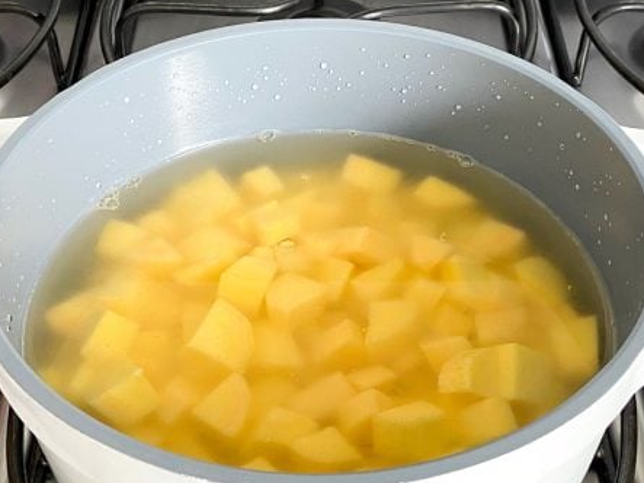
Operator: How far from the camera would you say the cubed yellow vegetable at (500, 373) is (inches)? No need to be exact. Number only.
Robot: 25
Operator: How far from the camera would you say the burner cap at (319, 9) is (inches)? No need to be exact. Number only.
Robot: 34
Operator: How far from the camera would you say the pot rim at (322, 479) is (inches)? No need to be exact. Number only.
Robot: 20
